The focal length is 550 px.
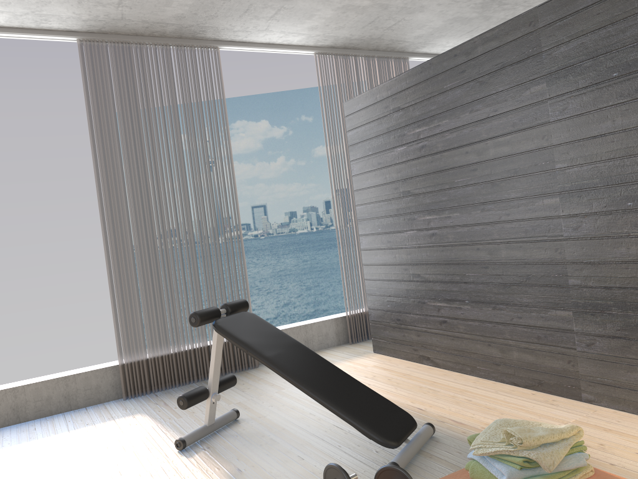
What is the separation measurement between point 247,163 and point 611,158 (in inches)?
1261

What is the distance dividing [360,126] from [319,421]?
2.40 metres

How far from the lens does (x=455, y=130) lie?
3.58 meters

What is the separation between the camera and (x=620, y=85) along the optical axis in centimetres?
261

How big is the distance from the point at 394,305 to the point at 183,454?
2.05 m

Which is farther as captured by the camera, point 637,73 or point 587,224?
point 587,224

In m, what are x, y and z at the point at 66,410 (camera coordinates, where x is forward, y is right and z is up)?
(4.04, -1.84, -1.25)

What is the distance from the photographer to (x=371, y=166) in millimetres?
4442

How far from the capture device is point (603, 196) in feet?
9.02

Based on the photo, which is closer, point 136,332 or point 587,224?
point 587,224

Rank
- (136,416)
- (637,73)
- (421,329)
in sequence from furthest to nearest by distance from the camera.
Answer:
(421,329) > (136,416) > (637,73)

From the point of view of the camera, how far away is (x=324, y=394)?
104 inches

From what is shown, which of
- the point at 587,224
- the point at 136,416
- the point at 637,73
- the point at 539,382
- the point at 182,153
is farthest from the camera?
the point at 182,153

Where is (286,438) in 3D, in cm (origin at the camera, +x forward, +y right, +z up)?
(300, -18, -108)

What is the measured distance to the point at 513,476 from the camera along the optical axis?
2075 mm

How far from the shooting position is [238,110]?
111 feet

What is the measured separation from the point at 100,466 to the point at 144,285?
63.5 inches

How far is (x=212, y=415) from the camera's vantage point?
318cm

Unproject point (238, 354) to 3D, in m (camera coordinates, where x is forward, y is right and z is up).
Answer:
(4.62, -0.67, -0.96)

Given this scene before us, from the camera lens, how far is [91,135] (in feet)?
13.6

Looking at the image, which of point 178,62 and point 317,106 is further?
point 317,106

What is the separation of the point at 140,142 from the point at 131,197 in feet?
1.44

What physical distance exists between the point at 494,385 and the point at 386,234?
4.71ft
